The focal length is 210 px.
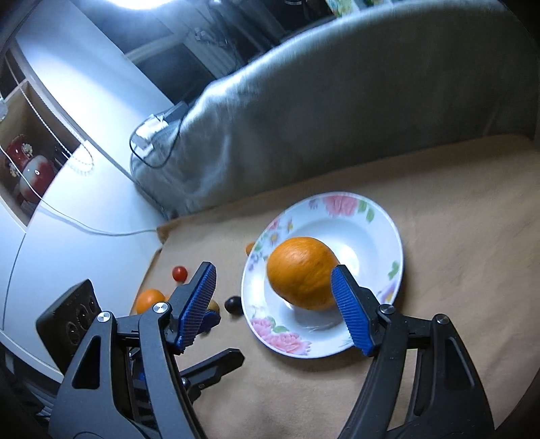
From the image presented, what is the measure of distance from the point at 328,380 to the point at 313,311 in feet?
0.242

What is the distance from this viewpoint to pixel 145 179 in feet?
1.484

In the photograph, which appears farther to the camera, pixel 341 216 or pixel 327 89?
pixel 341 216

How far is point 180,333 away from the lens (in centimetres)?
6.6

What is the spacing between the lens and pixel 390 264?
0.151 meters

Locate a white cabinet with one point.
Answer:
[84, 189]

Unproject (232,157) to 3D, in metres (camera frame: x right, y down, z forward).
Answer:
(-0.054, -0.080, 0.283)

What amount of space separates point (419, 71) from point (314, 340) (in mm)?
271

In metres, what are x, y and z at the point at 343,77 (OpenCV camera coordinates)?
(0.072, -0.135, 0.166)

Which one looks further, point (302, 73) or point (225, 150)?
point (225, 150)

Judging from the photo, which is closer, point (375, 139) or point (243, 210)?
point (375, 139)

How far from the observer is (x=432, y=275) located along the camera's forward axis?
5.37 inches

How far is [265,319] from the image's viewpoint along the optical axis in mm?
195

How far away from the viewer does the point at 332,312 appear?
0.580 ft

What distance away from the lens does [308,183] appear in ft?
0.947

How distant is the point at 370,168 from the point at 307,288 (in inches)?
6.80

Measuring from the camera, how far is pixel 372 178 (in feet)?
0.756

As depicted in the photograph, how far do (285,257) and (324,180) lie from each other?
149 mm

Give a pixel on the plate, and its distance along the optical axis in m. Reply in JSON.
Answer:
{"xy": [371, 243], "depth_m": 0.183}
